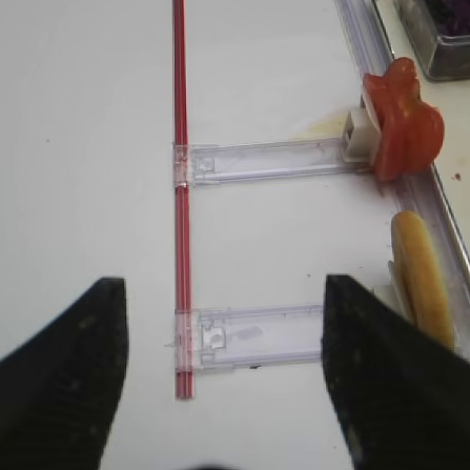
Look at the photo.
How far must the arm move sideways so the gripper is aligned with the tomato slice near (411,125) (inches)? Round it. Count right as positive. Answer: 5
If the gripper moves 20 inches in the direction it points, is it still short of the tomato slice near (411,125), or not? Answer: No
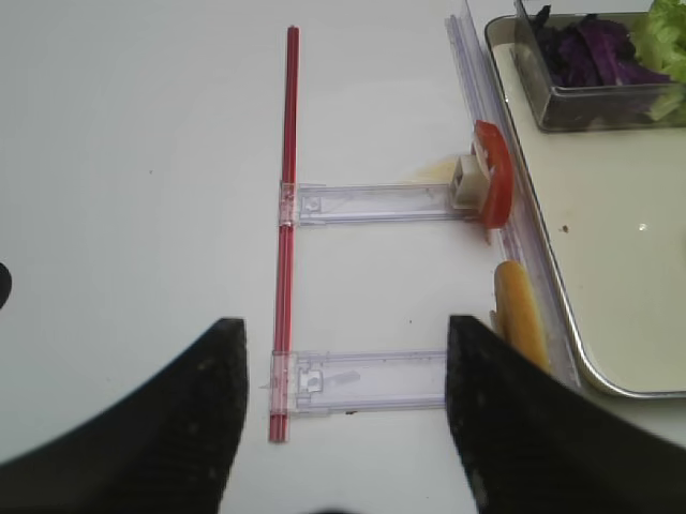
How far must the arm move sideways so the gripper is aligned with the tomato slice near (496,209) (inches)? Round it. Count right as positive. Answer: 4
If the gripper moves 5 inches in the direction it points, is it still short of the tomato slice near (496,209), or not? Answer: Yes
